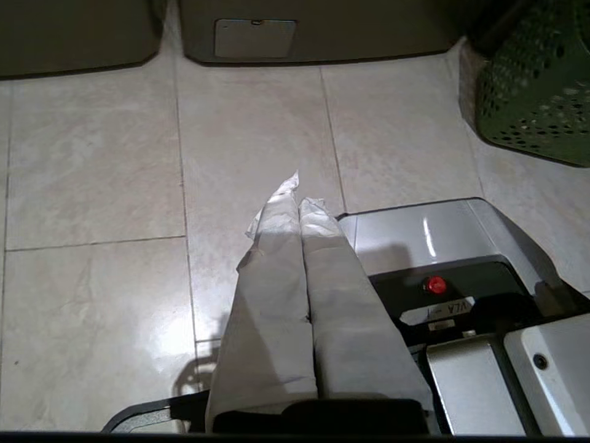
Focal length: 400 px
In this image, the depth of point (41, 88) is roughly 0.81 m.
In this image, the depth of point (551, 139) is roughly 0.95 m.
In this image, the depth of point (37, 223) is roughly 0.74 m.
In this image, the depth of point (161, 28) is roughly 0.88 m.
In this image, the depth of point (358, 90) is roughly 0.98 m.
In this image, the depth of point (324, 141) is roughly 0.93 m.
